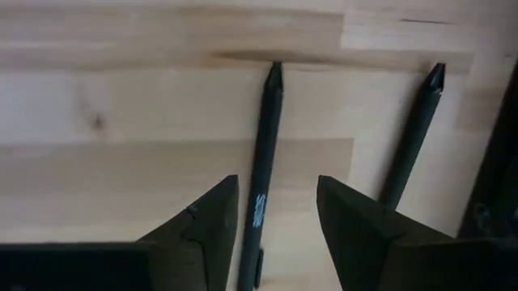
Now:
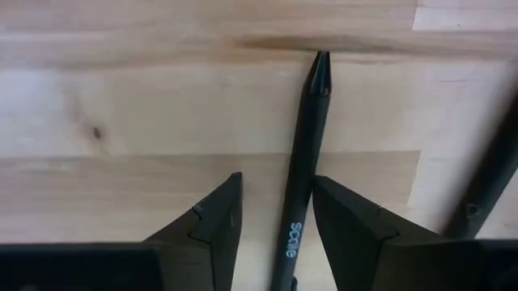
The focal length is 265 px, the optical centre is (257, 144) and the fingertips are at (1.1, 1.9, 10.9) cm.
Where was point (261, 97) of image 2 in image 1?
[230, 95]
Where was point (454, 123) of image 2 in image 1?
[375, 117]
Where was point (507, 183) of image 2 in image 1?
[414, 163]
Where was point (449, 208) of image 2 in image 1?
[379, 183]
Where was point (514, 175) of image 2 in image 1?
[417, 157]
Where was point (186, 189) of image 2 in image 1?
[170, 170]
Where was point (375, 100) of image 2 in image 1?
[317, 99]
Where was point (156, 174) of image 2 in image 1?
[146, 157]
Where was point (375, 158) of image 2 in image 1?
[321, 144]
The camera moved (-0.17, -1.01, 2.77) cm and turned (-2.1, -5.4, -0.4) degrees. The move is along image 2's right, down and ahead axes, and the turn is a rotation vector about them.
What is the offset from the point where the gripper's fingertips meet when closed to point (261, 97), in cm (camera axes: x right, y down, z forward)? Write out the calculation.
In image 1: (230, 95)
Lens distortion: small
Corrected for the turn = (230, 95) rotated by (2.1, 5.4, 0.4) degrees = (255, 85)
Parallax in y = 85 - 97 = -12 px
Pixels from centre = 85 - 144 = -59 px
Depth = (focal length × move down - pixels from centre × move ahead) / parallax = (265 × (-1.01) - (-59) × 2.77) / (-12) = (-267.65 - (-163.43)) / (-12) = -104.22 / (-12) = 8.7 cm
Right of the camera = (x - centre x) × depth / focal length = (261 - 257) × 8.7 / 265 = 0.1 cm
Down from the camera = (y - centre y) × depth / focal length = (97 - 144) × 8.7 / 265 = -1.5 cm
From the fingertips = (right, down, depth) - fingertips = (0.1, -1.5, 8.7) - (1.1, 1.9, 10.9) = (-1.0, -3.4, -2.2) cm
If I closed now, would that point be between the fingertips? no
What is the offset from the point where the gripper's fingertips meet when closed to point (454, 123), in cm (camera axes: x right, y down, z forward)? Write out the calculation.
In image 1: (375, 117)
Lens distortion: small
Corrected for the turn = (375, 117) rotated by (2.1, 5.4, 0.4) degrees = (407, 107)
Parallax in x = 407 - 454 = -47 px
Pixels from centre = 407 - 257 = 150 px
Depth = (focal length × move right - pixels from centre × move ahead) / parallax = (265 × (-0.17) - 150 × 2.77) / (-47) = (-45.05 - 415.5) / (-47) = -460.55 / (-47) = 9.8 cm
Right of the camera = (x - centre x) × depth / focal length = (454 - 257) × 9.8 / 265 = 7.3 cm
Down from the camera = (y - centre y) × depth / focal length = (123 - 144) × 9.8 / 265 = -0.8 cm
From the fingertips = (right, down, depth) - fingertips = (7.3, -0.8, 9.8) - (1.1, 1.9, 10.9) = (6.2, -2.7, -1.1) cm
If I closed now, would that point be between the fingertips? no
